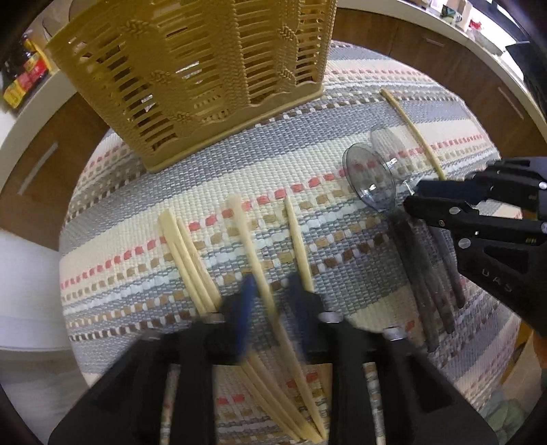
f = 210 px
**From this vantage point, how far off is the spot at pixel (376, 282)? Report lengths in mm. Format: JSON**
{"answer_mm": 126}

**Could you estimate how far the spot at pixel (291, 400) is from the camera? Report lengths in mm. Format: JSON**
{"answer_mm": 106}

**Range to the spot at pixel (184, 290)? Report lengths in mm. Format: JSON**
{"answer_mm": 129}

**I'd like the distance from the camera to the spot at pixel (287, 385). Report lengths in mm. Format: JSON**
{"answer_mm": 110}

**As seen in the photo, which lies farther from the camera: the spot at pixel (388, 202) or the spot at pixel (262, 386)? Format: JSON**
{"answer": "spot at pixel (388, 202)"}

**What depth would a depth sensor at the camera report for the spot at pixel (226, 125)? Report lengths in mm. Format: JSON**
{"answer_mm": 152}

